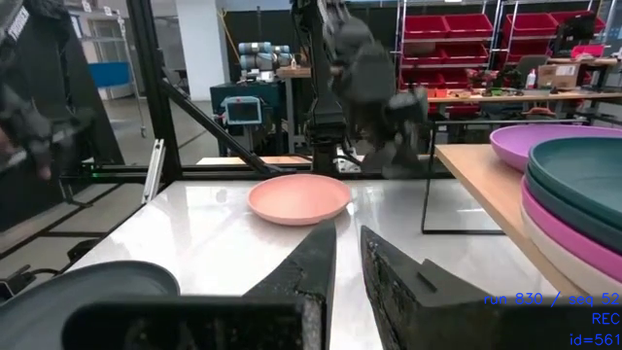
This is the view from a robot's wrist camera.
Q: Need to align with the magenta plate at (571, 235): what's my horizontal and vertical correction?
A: 12.4 cm right; 2.9 cm down
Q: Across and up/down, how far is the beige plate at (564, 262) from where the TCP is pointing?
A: 12.7 cm right; 4.8 cm down
